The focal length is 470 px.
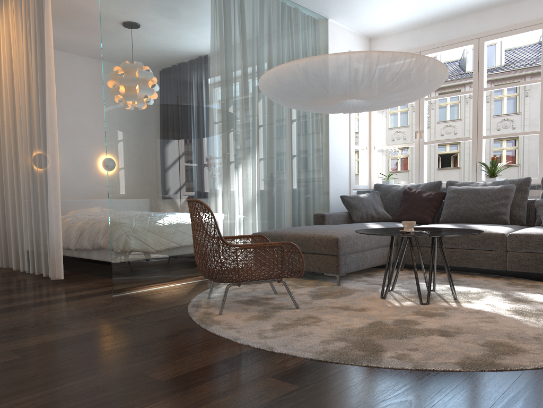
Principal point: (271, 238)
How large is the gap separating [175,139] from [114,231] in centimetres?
94

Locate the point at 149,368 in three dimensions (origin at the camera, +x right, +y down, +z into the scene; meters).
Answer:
(-0.51, 0.54, 1.98)

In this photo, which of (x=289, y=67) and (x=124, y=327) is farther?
(x=289, y=67)

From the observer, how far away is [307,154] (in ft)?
17.2

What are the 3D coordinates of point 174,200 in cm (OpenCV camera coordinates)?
(-81, -33, 392)

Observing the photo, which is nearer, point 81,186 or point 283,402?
point 283,402

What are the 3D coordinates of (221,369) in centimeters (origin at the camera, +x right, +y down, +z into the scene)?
(-21, 54, 195)

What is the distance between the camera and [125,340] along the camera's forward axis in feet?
7.86

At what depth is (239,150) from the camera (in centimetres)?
447

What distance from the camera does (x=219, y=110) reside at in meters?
4.26

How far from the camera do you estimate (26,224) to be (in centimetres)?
445

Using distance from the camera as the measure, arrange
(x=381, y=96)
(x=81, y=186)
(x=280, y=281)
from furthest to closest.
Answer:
(x=81, y=186) → (x=381, y=96) → (x=280, y=281)

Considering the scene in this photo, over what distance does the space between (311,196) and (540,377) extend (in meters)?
3.72

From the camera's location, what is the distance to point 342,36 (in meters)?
5.68

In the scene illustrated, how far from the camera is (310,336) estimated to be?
2381 millimetres

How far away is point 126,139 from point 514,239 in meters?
3.15

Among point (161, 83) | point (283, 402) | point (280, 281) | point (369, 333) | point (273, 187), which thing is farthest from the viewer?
point (273, 187)

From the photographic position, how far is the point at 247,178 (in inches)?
179

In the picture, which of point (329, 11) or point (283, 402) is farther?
point (329, 11)

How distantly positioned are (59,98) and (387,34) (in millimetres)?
4455

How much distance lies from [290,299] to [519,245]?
194 cm

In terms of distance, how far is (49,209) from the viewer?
398 cm

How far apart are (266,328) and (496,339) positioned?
115 cm
